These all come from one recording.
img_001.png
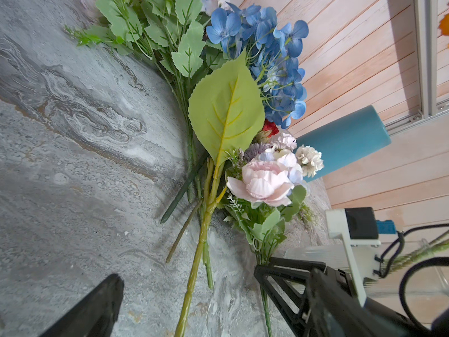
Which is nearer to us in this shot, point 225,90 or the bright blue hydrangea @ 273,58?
point 225,90

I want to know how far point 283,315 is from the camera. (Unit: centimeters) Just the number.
21.0

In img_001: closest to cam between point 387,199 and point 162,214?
point 162,214

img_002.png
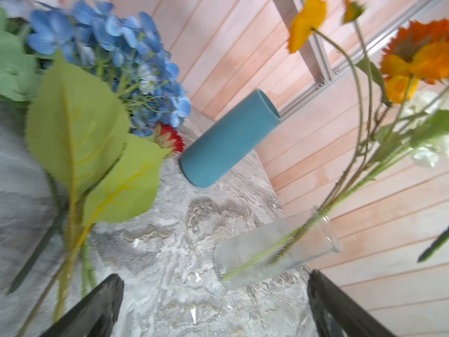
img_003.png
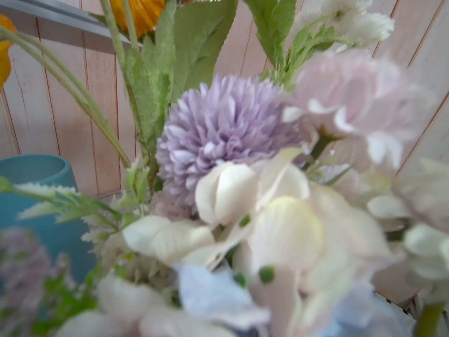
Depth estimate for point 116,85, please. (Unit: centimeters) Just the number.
47.2

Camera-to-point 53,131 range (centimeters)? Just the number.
40.0

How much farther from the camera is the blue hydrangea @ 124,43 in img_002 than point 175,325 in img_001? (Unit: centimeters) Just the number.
4.3

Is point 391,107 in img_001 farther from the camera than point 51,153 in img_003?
yes

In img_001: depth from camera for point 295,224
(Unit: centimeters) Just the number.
45.9

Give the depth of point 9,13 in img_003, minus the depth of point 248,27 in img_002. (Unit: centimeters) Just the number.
-21.6

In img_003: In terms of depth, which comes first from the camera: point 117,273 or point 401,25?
point 117,273

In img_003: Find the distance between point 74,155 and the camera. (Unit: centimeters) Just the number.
44.6

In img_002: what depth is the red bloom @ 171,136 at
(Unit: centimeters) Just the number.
33.6

